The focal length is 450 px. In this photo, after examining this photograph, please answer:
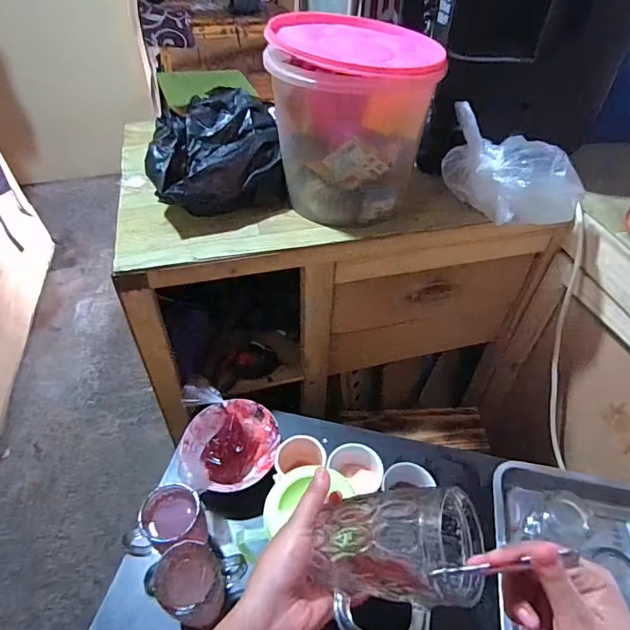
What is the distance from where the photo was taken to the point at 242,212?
75.6 centimetres

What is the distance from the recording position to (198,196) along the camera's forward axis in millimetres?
705

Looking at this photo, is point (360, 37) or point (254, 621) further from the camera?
point (360, 37)

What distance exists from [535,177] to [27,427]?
1850 mm

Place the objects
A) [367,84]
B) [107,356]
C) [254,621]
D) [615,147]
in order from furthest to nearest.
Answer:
[107,356]
[615,147]
[367,84]
[254,621]

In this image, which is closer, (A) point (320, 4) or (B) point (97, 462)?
(A) point (320, 4)

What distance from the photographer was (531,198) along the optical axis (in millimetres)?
700

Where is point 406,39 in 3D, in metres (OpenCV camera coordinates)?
(0.142, -0.425, 0.690)

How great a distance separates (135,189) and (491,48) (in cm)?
64.8

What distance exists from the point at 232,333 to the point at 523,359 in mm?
649

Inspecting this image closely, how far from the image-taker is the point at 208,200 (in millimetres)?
716

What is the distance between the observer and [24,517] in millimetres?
1479

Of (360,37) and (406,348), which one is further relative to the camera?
(406,348)

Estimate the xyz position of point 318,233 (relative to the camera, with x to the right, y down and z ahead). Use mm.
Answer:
(5, -129, 718)

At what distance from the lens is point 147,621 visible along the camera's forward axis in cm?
60.6

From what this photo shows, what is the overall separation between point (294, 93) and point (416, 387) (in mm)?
781

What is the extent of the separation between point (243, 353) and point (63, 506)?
103.5 centimetres

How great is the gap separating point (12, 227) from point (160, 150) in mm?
1462

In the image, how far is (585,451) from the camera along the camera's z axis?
0.89 meters

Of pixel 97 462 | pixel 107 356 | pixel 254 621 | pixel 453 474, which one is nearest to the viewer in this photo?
pixel 254 621

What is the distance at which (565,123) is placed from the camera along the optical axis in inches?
29.65

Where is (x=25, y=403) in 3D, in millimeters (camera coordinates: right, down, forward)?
(-1110, 340, 1758)

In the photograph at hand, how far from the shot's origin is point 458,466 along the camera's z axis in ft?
2.53
